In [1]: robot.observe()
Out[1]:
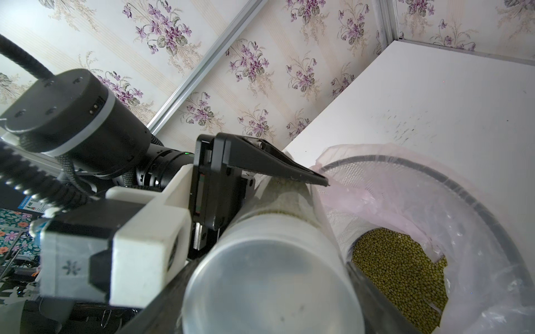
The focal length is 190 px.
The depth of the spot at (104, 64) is 460 millimetres.
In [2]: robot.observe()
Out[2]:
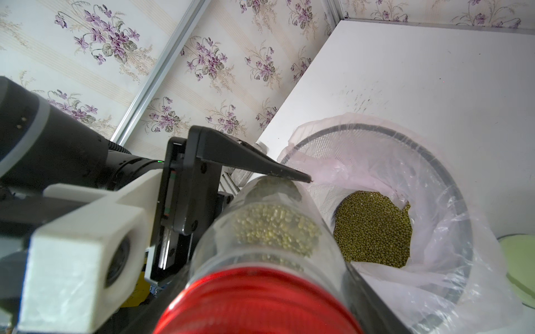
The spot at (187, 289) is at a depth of 64 millimetres.
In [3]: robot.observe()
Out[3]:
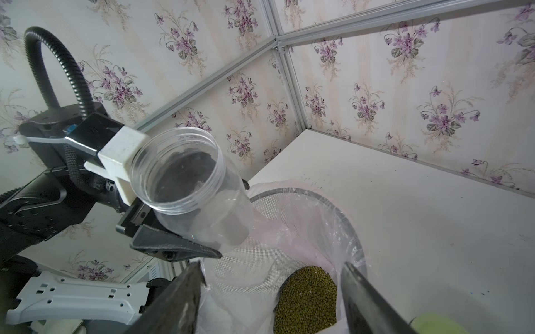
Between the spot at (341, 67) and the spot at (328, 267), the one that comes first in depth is the spot at (328, 267).
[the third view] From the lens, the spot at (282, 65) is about 773 millimetres away.
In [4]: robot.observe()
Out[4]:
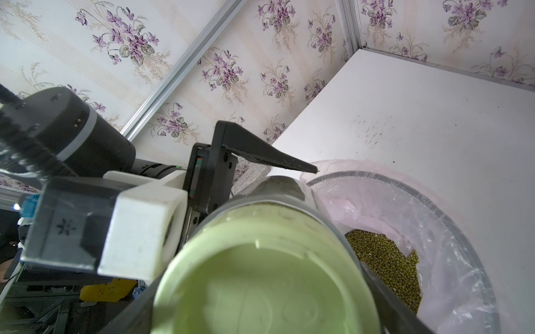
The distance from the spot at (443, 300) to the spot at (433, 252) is 40 millimetres.
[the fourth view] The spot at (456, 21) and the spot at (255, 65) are 521 millimetres apart.
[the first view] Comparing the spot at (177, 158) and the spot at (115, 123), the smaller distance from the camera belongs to the spot at (115, 123).
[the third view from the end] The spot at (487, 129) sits 373 millimetres from the camera.
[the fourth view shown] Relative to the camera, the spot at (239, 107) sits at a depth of 653 millimetres.
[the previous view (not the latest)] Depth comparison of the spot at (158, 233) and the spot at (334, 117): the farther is the spot at (334, 117).
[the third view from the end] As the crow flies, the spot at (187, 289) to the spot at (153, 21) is 599 millimetres.
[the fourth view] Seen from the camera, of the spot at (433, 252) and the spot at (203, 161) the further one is the spot at (433, 252).
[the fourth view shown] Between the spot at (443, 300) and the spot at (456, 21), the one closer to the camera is the spot at (443, 300).
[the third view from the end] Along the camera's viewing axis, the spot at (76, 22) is 396 millimetres out.
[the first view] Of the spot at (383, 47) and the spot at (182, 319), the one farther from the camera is the spot at (383, 47).
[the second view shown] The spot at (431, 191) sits 187 millimetres from the camera.
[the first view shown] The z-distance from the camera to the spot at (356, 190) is 287 millimetres.
